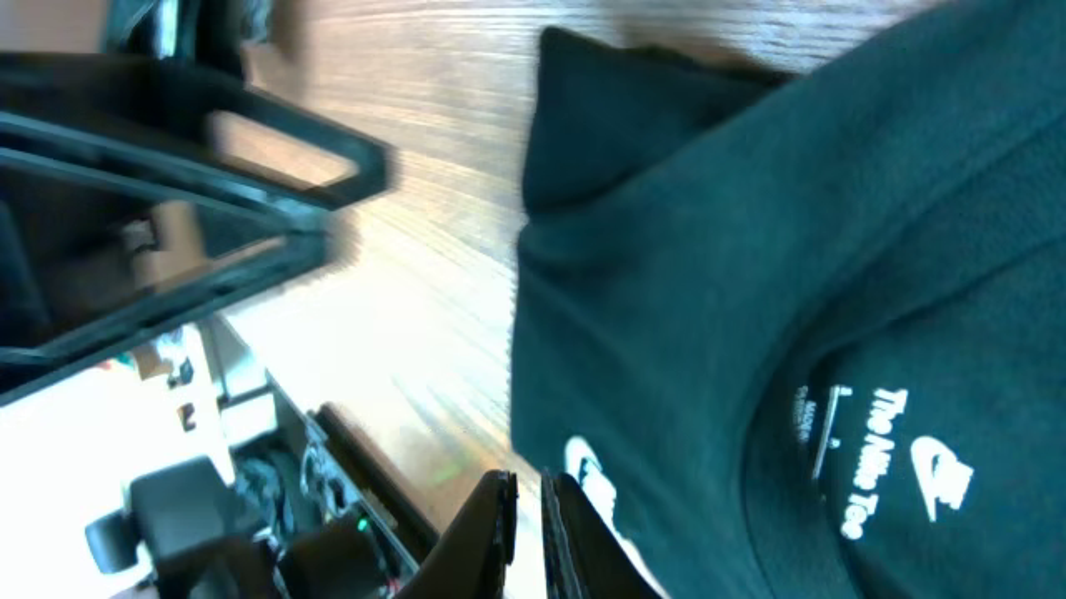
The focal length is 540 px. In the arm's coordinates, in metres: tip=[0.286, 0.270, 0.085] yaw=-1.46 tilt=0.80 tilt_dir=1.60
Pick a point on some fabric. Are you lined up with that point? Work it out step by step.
Fabric: at (790, 240)
Spot straight below the gripper: (707, 375)
Offset right in the image ≈ 0.012 m
Offset up in the image ≈ 0.038 m
Image right, in the arm's axes = (cos(yaw), sin(yaw)) = (cos(-1.46), sin(-1.46)) = (0.111, -0.994)
Image up, in the arm's axes = (-sin(yaw), cos(yaw)) = (0.994, 0.111)
Move = offset right · image right + offset up · image up = 0.012 · (0.111, -0.994) + 0.038 · (0.994, 0.111) = (0.039, -0.008) m
New position = tip + move = (0.286, 0.270) + (0.039, -0.008) = (0.325, 0.262) m
Distance to move = √(0.039² + (-0.008)²) = 0.040 m
Lined up (within 0.02 m)? 0.040 ≥ 0.02, so no
